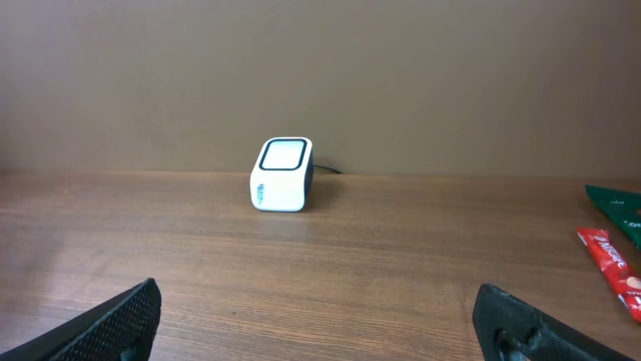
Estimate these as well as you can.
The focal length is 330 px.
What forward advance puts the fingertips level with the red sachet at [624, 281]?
Something like 0.185 m.

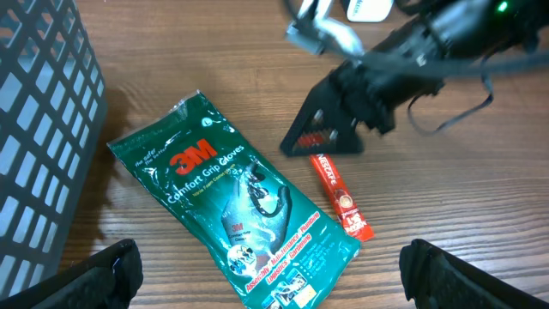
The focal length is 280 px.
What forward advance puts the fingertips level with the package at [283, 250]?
Something like 0.154 m.

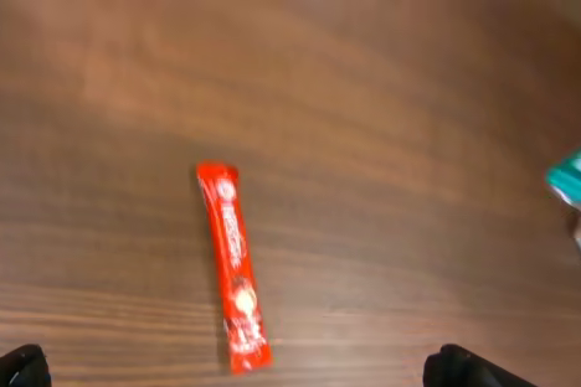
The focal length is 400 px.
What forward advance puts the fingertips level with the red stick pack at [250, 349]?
Something like 0.150 m.

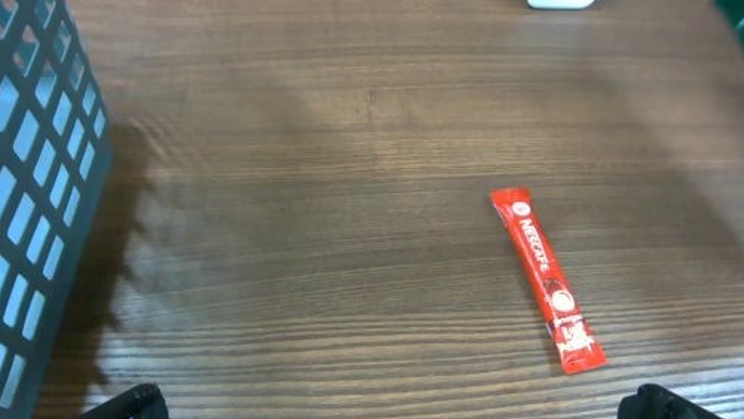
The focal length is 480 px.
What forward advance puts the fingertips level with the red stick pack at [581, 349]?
Something like 0.204 m.

